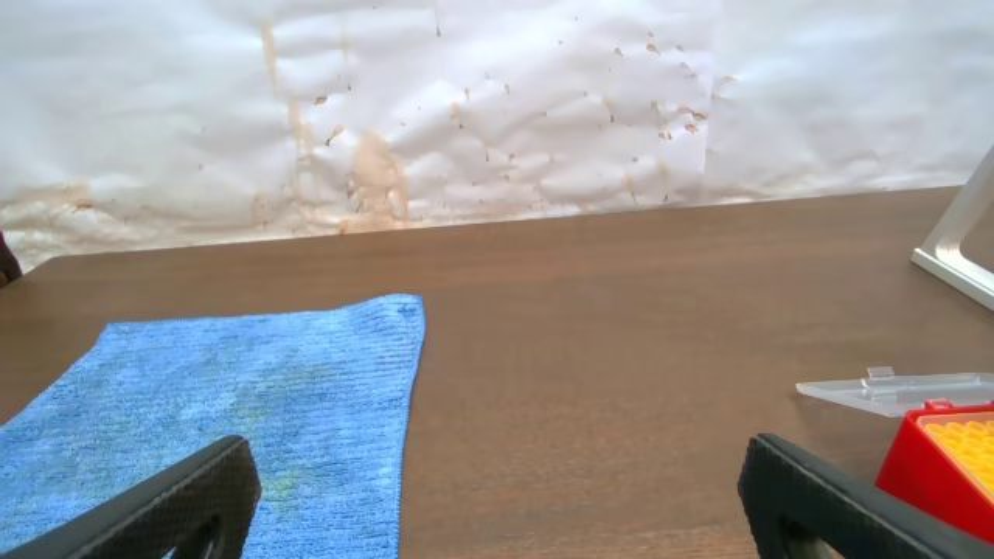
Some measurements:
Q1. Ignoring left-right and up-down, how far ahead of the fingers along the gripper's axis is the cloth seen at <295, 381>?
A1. About 8.8 in.

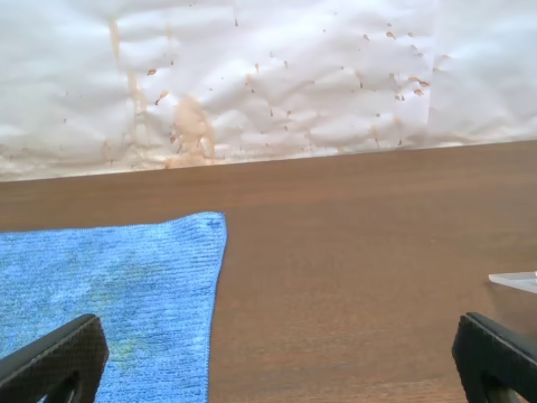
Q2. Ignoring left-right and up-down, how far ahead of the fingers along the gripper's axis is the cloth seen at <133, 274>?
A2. About 8.8 in.

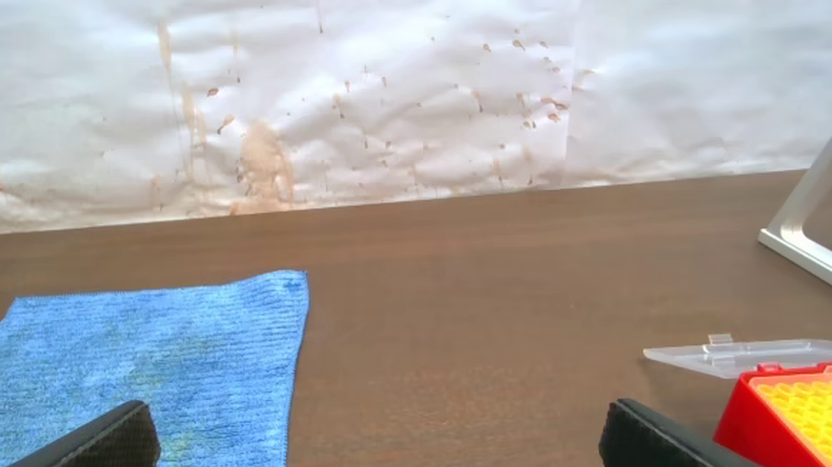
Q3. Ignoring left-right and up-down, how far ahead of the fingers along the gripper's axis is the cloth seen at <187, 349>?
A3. About 8.8 in.

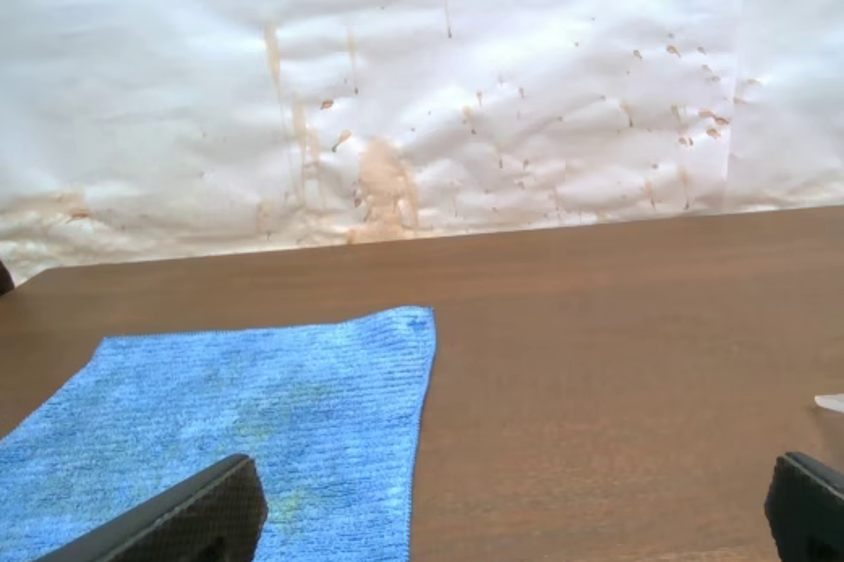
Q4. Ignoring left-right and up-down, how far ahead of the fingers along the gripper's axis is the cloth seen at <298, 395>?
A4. About 8.8 in.

